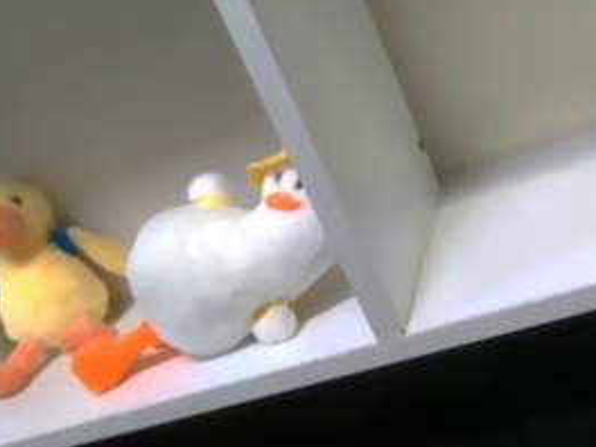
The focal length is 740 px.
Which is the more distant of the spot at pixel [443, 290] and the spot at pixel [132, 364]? spot at pixel [132, 364]
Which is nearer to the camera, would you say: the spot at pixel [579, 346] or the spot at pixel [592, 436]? spot at pixel [592, 436]
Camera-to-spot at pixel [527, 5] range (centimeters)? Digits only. 43.9
